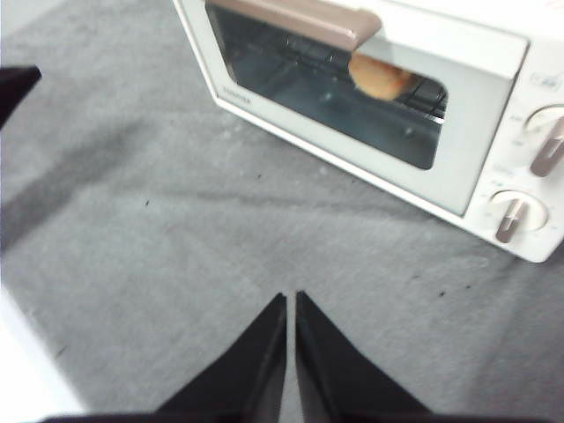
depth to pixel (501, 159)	0.250 m
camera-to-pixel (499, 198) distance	0.275 m
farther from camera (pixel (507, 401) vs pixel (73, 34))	Pixel (73, 34)
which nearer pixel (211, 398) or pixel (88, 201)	Pixel (211, 398)
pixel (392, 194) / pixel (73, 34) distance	0.597 m
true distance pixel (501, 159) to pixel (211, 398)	0.241 m
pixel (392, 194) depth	0.390 m
